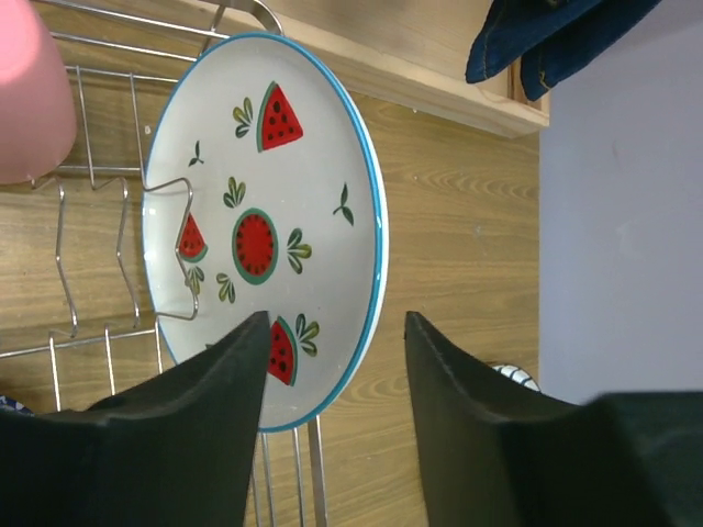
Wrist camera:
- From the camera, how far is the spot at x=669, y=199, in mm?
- I'd say 498 mm.
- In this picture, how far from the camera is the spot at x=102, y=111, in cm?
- 29.5 cm.
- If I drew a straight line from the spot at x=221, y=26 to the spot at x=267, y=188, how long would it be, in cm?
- approx 15.7 cm
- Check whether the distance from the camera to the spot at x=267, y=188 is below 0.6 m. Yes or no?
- yes
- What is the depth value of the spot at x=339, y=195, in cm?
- Maybe 19.0 cm.
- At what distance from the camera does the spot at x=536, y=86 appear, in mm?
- Roughly 260 mm.
